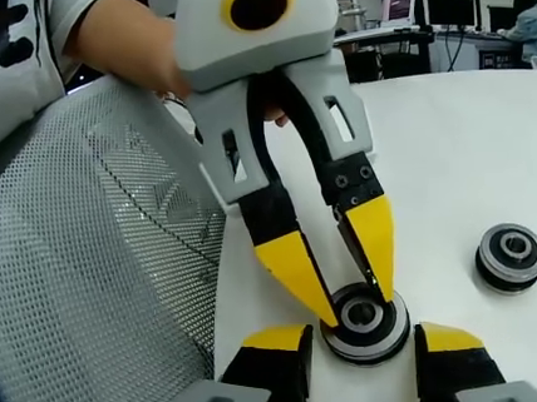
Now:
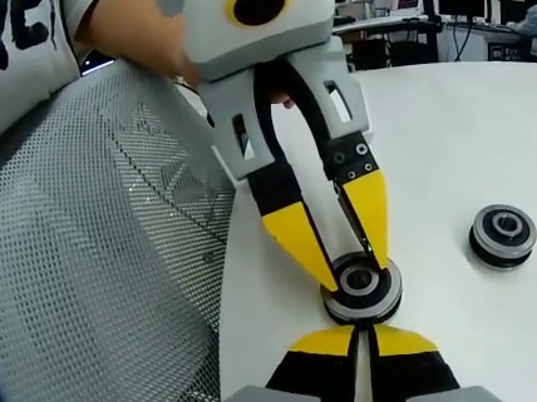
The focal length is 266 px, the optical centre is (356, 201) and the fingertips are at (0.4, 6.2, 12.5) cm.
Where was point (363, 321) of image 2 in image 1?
[366, 360]
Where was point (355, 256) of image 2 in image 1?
[357, 287]
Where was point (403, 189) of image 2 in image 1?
[405, 211]
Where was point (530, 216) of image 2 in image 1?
[536, 234]
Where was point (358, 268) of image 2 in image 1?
[360, 301]
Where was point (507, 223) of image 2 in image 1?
[515, 244]
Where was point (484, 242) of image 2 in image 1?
[492, 265]
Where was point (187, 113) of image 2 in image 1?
[175, 132]
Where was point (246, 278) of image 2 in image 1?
[241, 310]
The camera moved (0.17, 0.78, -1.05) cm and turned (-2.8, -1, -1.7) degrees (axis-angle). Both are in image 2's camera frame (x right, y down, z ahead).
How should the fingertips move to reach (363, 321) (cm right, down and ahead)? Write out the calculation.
Same point in image 1: (366, 360)
Lens distortion: too large to triangulate
Depth by eye ≈ 11.8 cm
Right of the camera ≈ 0.3 cm
Down from the camera ≈ 5.8 cm
From the fingertips = (right, down, depth) - fingertips = (0.3, 5.8, 11.8) - (0.4, 6.2, 12.5) = (-0.1, -0.4, -0.7) cm
Is that point where the fingertips would close? yes
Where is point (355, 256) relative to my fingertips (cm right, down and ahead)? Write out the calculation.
Same point in image 1: (357, 287)
Lens distortion: too large to triangulate
Depth by eye ≈ 14.2 cm
Right of the camera = (x - centre x) * depth / focal length = (355 - 356) * 14.2 / 266 = -0.1 cm
Down from the camera = (y - centre y) * depth / focal length = (256 - 201) * 14.2 / 266 = 2.9 cm
From the fingertips = (right, down, depth) - fingertips = (-0.1, 2.9, 14.2) - (0.4, 6.2, 12.5) = (-0.5, -3.3, 1.7) cm
Is that point where the fingertips would close? no
